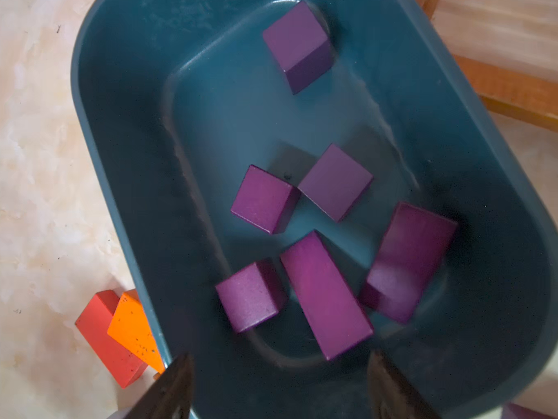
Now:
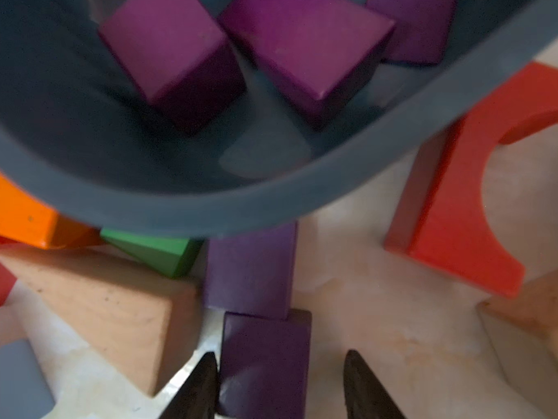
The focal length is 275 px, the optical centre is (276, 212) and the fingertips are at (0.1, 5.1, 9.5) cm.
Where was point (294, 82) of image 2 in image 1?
[314, 338]
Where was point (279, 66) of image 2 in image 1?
[306, 316]
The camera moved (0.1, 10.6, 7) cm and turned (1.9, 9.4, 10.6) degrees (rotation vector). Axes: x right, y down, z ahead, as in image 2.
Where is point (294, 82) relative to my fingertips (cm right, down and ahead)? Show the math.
Match in image 1: (314, 338)
Lens distortion: small, but non-square pixels can throw off triangulation
Depth by eye ≈ 8.7 cm
Right of the camera ≈ 0.6 cm
Down from the camera ≈ -3.8 cm
From the fingertips = (right, down, depth) - fingertips = (0.6, -3.8, 8.7) - (0.1, 5.1, 9.5) = (0.5, -8.9, -0.8) cm
Would closing now pinch that exact spot? no
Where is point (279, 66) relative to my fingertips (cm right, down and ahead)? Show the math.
Match in image 1: (306, 316)
Lens distortion: small, but non-square pixels can throw off triangulation
Depth by eye ≈ 9.0 cm
Right of the camera ≈ 0.1 cm
Down from the camera ≈ -4.4 cm
From the fingertips = (right, down, depth) - fingertips = (0.1, -4.4, 9.0) - (0.1, 5.1, 9.5) = (0.0, -9.5, -0.5) cm
Would closing now pinch that exact spot? no
